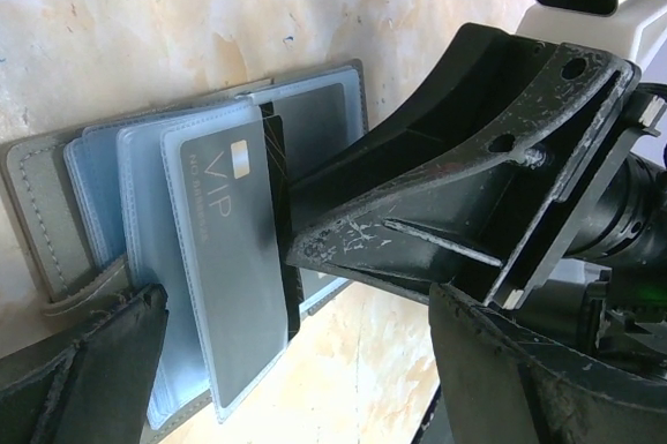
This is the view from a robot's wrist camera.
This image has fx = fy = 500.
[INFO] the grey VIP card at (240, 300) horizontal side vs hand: left
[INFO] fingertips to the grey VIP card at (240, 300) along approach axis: 0.7 cm
